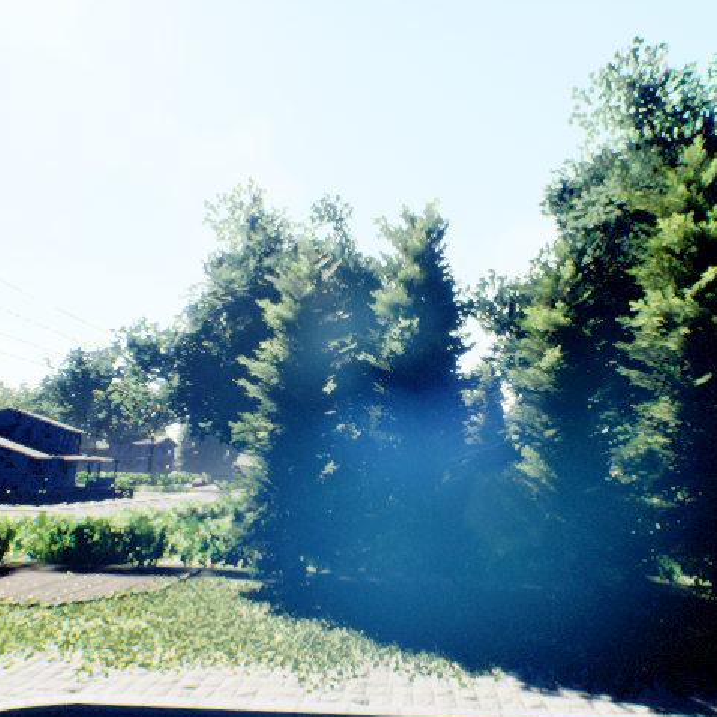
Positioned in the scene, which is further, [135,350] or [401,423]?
[135,350]

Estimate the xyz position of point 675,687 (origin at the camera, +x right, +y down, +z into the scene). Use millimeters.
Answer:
(6075, 6305, 8498)

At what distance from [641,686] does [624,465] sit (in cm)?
846

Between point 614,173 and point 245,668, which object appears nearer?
point 245,668

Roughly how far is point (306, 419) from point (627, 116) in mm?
23298

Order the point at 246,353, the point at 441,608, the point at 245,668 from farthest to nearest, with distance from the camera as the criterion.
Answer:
the point at 246,353 > the point at 441,608 > the point at 245,668

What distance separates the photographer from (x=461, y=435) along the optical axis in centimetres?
1618

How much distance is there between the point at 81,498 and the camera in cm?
4903

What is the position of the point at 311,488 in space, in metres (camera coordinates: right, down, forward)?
(-1.59, 4.54, 16.71)

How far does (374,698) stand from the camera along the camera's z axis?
26.8ft

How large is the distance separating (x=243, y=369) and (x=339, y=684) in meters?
28.0

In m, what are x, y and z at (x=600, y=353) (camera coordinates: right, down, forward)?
(8.56, -0.17, 16.31)

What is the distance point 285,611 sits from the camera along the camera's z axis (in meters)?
13.1

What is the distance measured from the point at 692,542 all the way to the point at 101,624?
662 inches

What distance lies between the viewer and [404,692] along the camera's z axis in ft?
27.5

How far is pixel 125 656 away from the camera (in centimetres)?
1006

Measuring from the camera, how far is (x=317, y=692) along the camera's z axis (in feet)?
27.6

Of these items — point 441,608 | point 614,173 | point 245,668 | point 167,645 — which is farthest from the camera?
point 614,173

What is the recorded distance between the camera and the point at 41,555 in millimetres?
20001

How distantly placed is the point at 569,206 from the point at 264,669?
3228 cm

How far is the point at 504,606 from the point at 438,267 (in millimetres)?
11768

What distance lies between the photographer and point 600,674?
8965 millimetres
